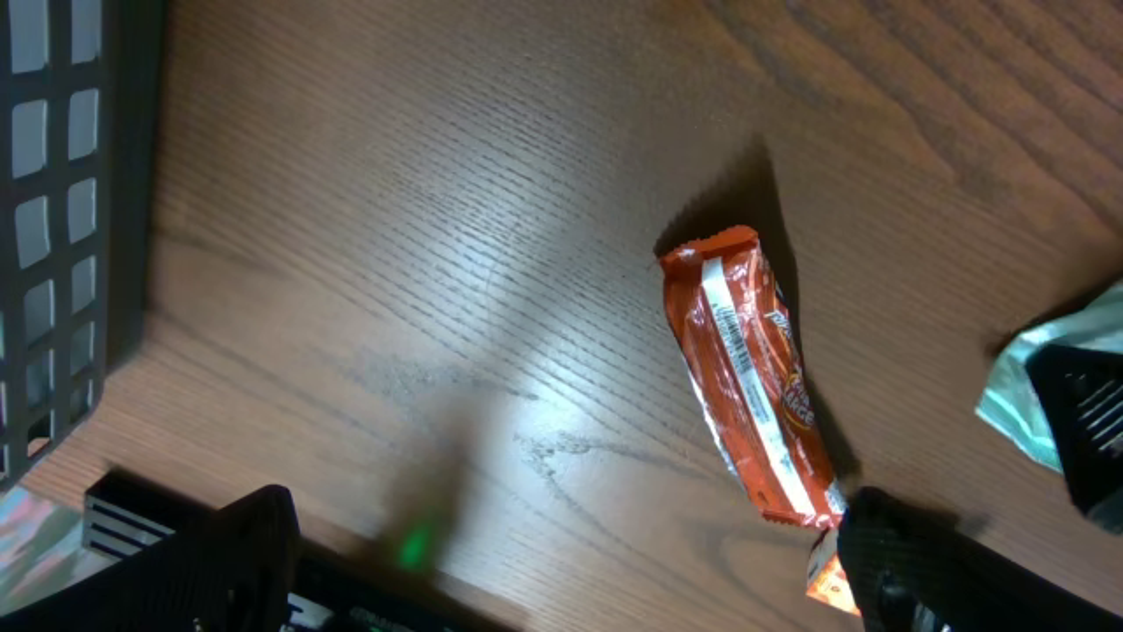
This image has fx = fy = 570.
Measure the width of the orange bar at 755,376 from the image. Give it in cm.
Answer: 4.5 cm
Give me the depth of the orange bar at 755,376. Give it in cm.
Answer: 24.6 cm
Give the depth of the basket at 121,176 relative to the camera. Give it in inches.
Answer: 9.9 in
